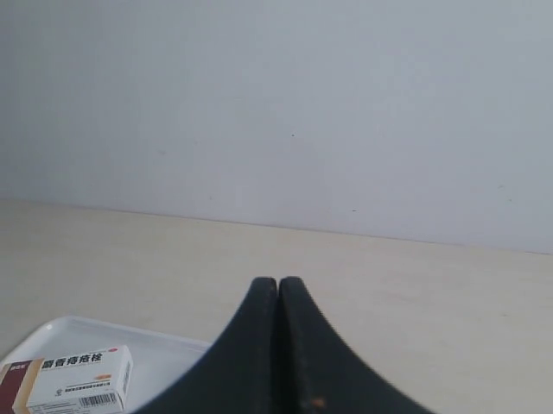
Input: What's the as-the-crow-flies distance from the spot at pixel (216,391) to the box at (73,379)?
Output: The distance is about 43.9 centimetres.
Input: Guess how far the tray at (165,354) is from the lens.
Output: It's 49.1 centimetres away.
Input: How far do you reckon the spot at pixel (70,276) is from the tray at (165,354)?
Output: My estimate is 24.6 centimetres.
Input: What's the z-distance of the box at (73,379) from the camera?
Output: Estimated at 42.8 centimetres.
Input: At what distance from the camera does the spot at pixel (45,238) appear?
Output: Roughly 75.9 centimetres from the viewpoint.
Input: Has the spot at pixel (70,276) got more than 30 centimetres of space between it and the camera?
Output: Yep.
Input: whats closer to the camera the spot at pixel (216,391) or the spot at pixel (58,339)
Output: The spot at pixel (216,391) is nearer the lens.
